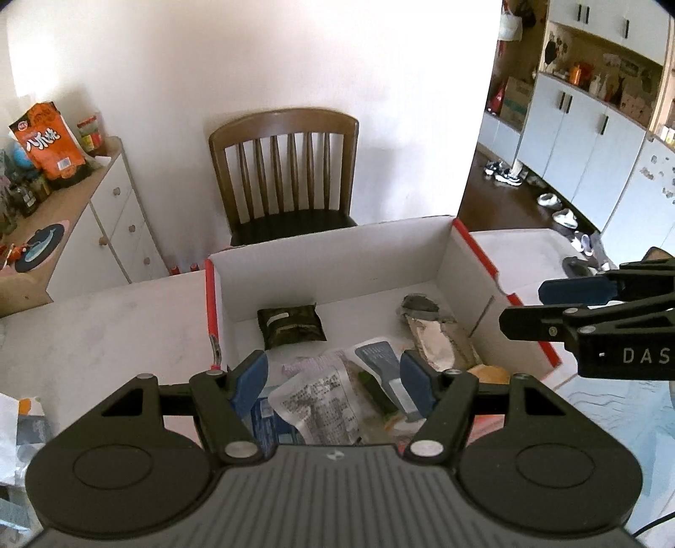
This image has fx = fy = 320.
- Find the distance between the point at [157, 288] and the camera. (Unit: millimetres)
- approx. 392mm
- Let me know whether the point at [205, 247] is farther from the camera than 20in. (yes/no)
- yes
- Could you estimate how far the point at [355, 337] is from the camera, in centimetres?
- approx. 35.2cm
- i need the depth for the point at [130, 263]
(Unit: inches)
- approx. 29.8in
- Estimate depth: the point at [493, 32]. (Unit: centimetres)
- approx. 73.6cm
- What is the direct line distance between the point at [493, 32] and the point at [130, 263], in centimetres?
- approx. 139.4cm
